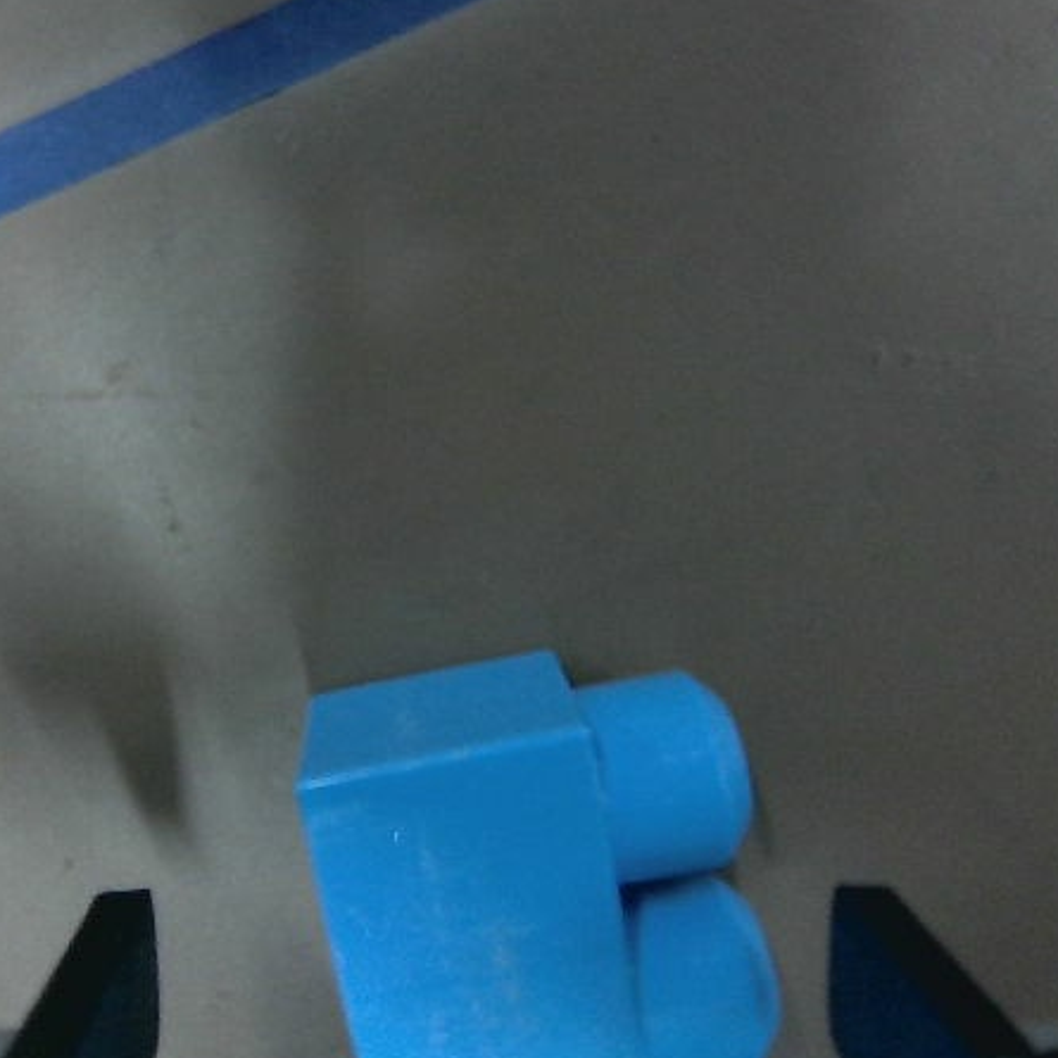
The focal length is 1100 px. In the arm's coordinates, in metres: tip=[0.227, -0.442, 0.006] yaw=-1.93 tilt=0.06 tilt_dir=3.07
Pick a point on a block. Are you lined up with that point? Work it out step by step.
Block: at (502, 859)
Going straight down, the gripper lands at: (498, 903)
Gap right in the image ≈ -0.001 m
Gap up in the image ≈ 0.017 m
Image right, in the arm's axes = (cos(yaw), sin(yaw)) = (cos(-1.93), sin(-1.93)) = (-0.352, -0.936)
Image up, in the arm's axes = (-sin(yaw), cos(yaw)) = (0.936, -0.352)
Move = gap right × image right + gap up × image up = -0.001 × (-0.352, -0.936) + 0.017 × (0.936, -0.352) = (0.016, -0.005) m
Target = tip + move = (0.227, -0.442) + (0.016, -0.005) = (0.243, -0.447) m
Length of the move = √(0.016² + (-0.005)²) = 0.017 m
Lined up (within 0.02 m)? 0.017 < 0.02, so yes
